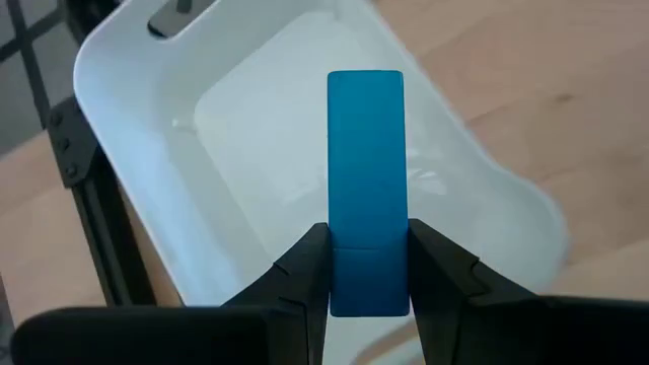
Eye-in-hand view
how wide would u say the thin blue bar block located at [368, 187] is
0.023 meters
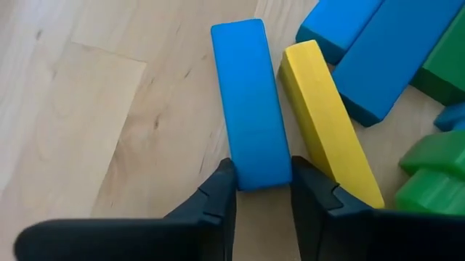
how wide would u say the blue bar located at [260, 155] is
0.023 meters
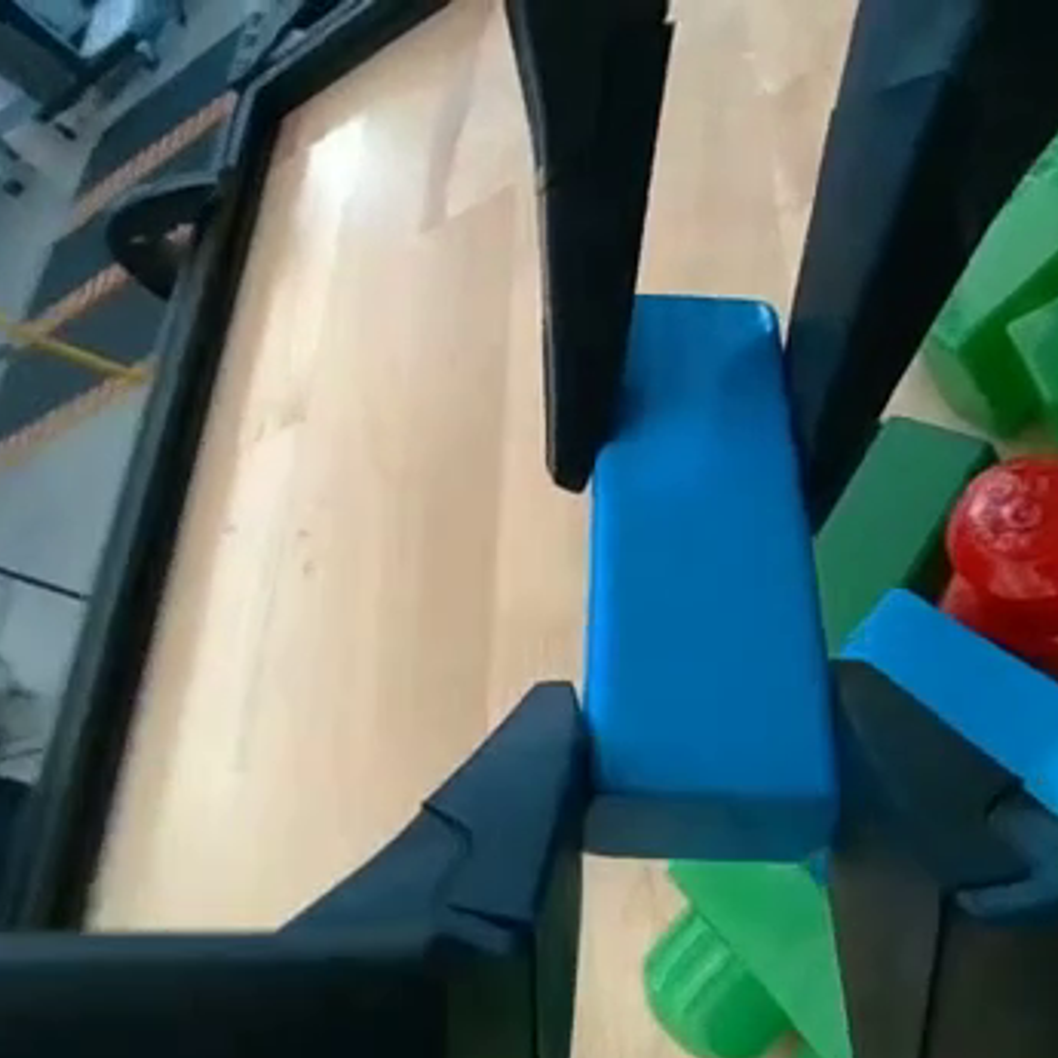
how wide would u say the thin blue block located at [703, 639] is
0.023 meters
